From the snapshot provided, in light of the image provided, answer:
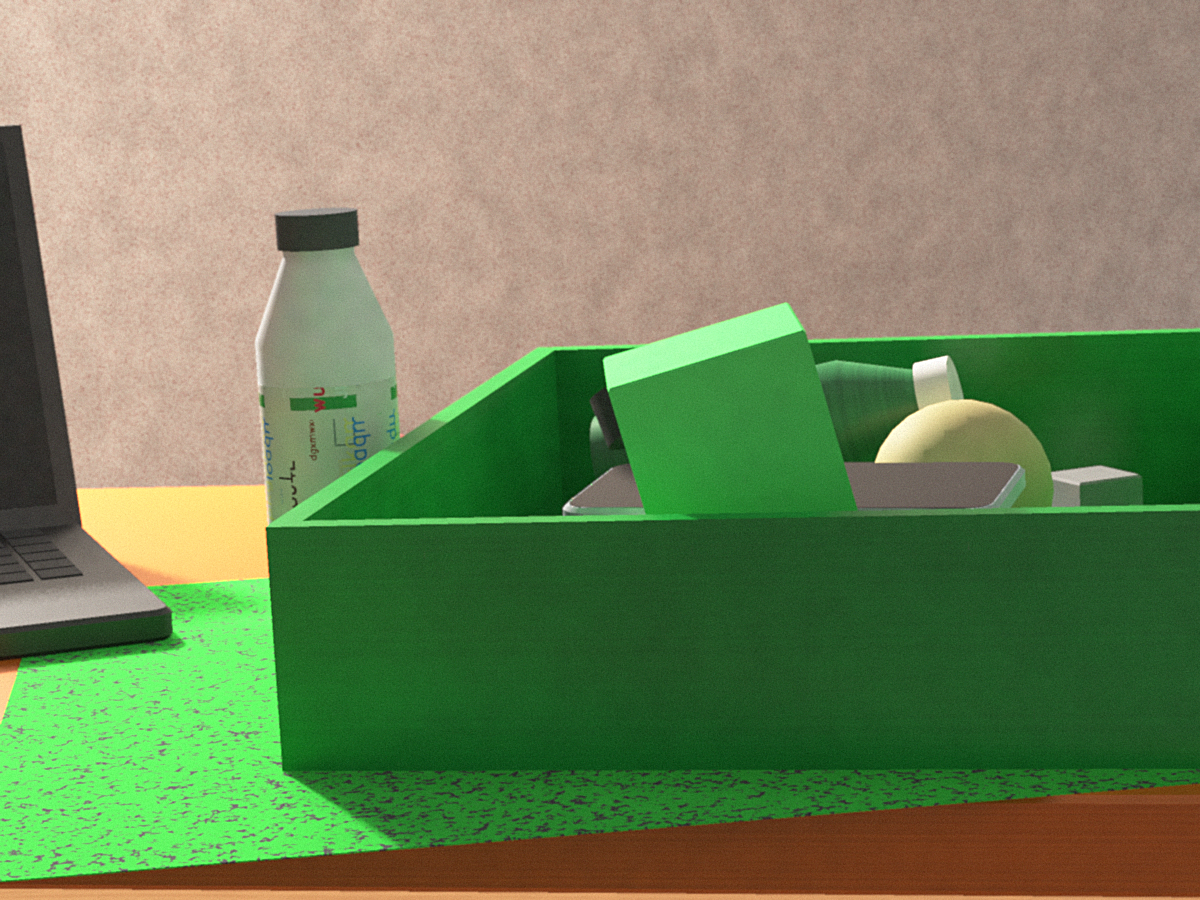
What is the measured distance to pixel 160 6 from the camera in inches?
177.67

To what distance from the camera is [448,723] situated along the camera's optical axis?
3.046 ft

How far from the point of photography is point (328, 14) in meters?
4.698

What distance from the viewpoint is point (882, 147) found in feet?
17.905

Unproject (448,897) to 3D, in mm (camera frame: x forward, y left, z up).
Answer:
(3182, 155, -456)

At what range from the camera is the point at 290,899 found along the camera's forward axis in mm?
3204

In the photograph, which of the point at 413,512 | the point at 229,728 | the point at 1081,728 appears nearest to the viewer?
the point at 1081,728

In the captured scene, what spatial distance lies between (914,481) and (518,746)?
182 mm

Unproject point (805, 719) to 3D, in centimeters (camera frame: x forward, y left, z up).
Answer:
(90.8, -6.0, -7.8)

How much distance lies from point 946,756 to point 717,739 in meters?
0.067

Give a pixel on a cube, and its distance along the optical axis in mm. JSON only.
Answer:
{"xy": [729, 420], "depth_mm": 937}

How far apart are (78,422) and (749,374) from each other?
11.948ft

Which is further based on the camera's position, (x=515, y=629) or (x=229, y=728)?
(x=229, y=728)

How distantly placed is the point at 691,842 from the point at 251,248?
3817 mm

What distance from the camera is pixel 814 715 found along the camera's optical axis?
0.907 m

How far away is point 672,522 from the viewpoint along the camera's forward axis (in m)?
0.906

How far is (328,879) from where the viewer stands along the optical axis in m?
0.916

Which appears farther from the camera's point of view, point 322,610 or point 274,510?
point 274,510
